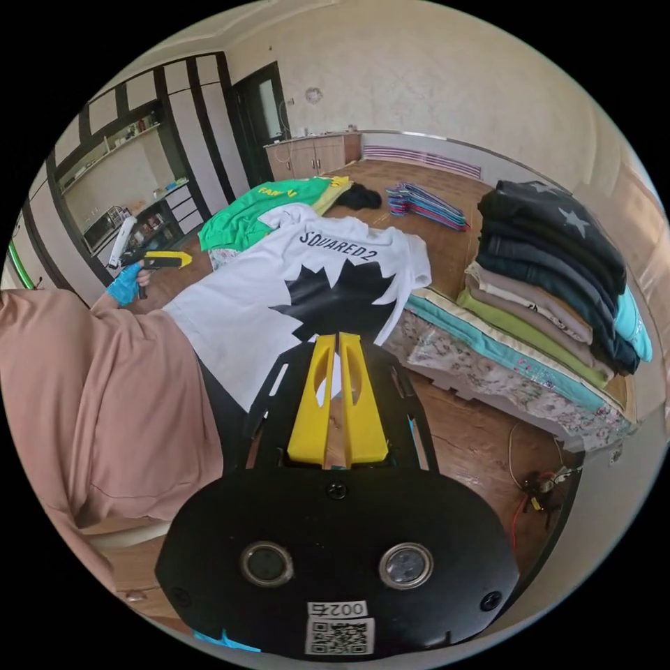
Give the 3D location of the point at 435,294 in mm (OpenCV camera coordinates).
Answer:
(298, -131, 537)

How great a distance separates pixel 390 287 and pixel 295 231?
0.470 m

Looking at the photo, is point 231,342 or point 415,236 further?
point 415,236

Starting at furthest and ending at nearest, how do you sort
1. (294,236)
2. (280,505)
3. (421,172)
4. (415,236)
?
(421,172)
(294,236)
(415,236)
(280,505)

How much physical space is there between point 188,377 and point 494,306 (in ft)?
2.412

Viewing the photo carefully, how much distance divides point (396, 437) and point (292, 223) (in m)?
0.854

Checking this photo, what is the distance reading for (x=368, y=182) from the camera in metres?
1.248

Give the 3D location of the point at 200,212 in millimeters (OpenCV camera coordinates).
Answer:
(-2448, -2228, 2531)

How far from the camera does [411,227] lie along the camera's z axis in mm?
762

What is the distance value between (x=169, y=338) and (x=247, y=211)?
2.853ft

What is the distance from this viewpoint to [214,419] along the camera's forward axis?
0.272 m

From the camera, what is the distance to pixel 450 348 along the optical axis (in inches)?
23.74

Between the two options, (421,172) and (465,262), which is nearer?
(465,262)

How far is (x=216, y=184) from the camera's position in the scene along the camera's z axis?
2.462 meters

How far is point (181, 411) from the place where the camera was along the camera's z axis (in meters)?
0.228

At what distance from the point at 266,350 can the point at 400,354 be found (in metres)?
0.604

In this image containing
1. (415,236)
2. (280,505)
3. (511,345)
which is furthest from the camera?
(415,236)

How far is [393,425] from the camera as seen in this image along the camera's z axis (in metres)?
0.067

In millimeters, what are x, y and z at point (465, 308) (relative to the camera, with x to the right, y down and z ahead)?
(386, -86, 508)

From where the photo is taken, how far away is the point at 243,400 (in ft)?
0.927

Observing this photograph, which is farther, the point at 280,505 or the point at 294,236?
the point at 294,236

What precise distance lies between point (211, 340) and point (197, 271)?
2.344 metres

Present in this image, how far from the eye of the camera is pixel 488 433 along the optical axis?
82.1 cm
